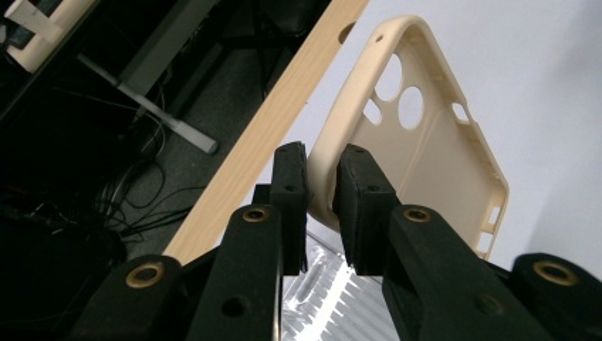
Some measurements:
depth at the point at <36, 314> = 1.2 m
depth at the point at <138, 111> = 1.8 m
depth at the point at <71, 296> = 1.3 m
depth at the point at <300, 40> = 0.9 m
depth at the point at <159, 176> = 1.6 m
depth at the point at <22, 141> = 1.3 m
Euclidean distance the point at <391, 149> to the point at <36, 314> = 1.6 m
distance the point at <138, 111> to the point at <71, 296> = 1.0 m
